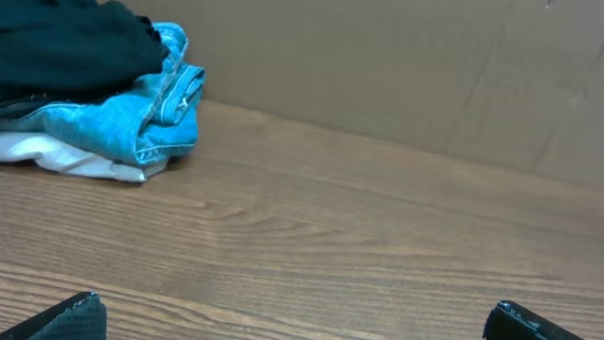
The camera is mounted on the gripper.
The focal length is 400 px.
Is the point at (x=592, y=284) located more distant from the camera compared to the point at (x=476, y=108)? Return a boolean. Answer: False
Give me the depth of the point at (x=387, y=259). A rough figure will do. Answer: Around 380 millimeters
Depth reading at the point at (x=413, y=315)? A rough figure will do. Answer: Around 327 millimeters
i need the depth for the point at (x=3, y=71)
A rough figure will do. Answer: Around 330 millimeters
